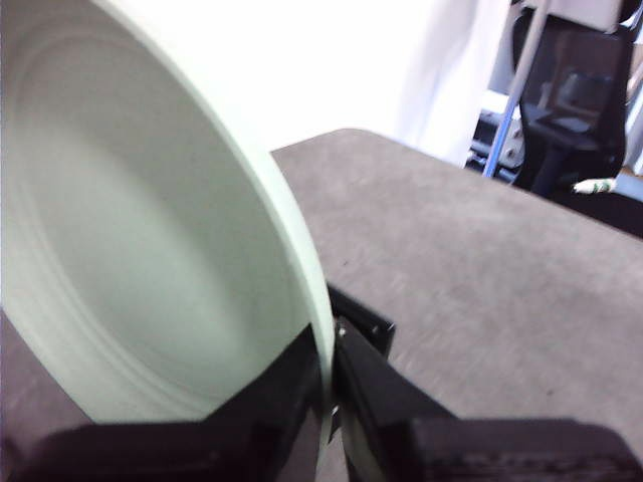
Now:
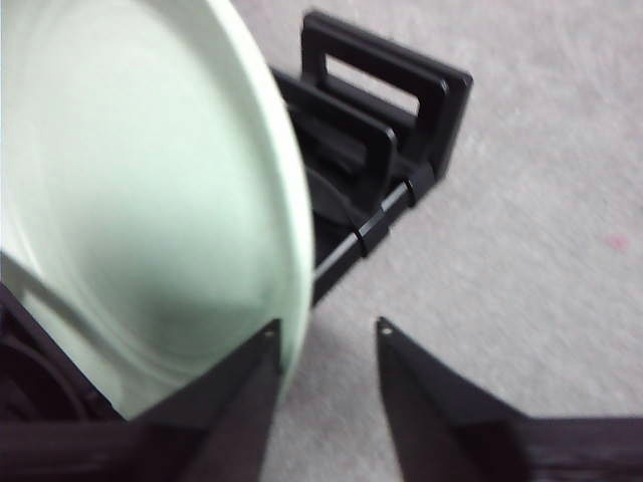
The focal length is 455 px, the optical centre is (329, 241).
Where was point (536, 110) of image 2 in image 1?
[450, 338]
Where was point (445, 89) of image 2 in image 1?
[375, 331]
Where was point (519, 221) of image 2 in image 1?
hidden
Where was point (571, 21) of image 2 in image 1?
[480, 265]
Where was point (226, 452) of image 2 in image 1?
on the gripper
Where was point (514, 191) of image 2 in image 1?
hidden
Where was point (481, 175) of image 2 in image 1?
hidden
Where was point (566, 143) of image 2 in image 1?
[471, 367]
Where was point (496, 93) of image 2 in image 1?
[422, 320]
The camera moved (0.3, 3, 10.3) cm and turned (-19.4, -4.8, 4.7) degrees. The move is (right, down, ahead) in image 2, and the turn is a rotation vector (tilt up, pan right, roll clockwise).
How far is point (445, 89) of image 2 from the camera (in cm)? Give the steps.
Same point in image 1: (375, 331)
Lens distortion: small
With the camera's turn undone = (375, 331) rotated by (19.4, 4.8, -4.7) degrees = (415, 170)
Disparity in y = 170 - 89 = 81 px
Pixels from centre = 170 - 241 = -71 px
Depth = (focal length × move down - pixels from centre × move ahead) / disparity = (455 × 3 - (-71) × 10.3) / 81 = (1365 - (-731.3)) / 81 = 2096.3 / 81 = 25.9 cm
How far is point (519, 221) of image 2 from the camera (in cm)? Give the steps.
Same point in image 1: hidden, so can't triangulate
Depth ≈ 29.3 cm
